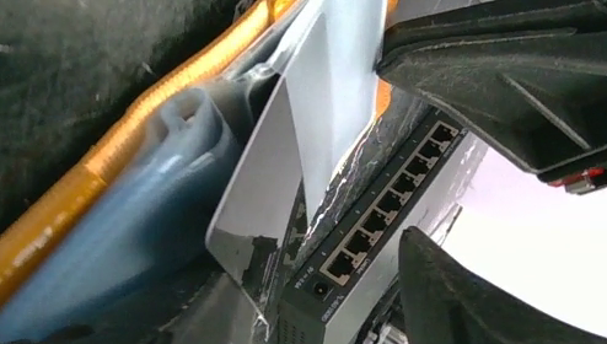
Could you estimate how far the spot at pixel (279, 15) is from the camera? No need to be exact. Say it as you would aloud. one hundred seven millimetres
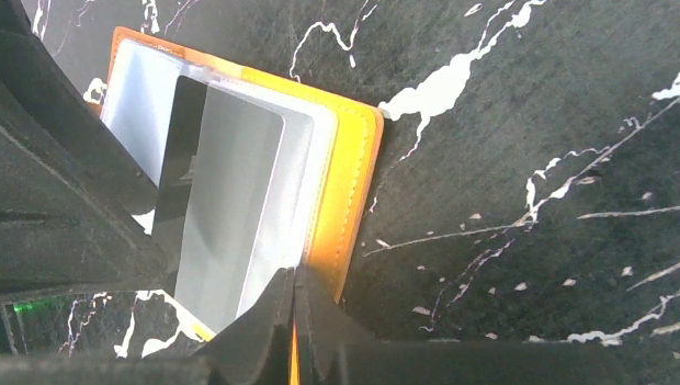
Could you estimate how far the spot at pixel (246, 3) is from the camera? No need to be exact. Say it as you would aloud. one hundred sixty-nine millimetres
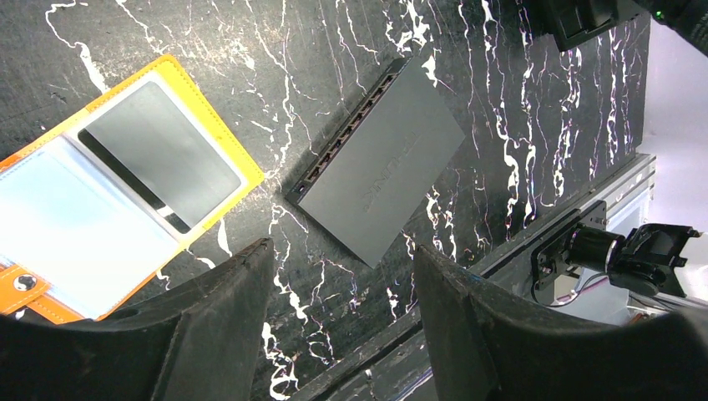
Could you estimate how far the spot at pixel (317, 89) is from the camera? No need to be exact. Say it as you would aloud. two hundred eighty-six millimetres
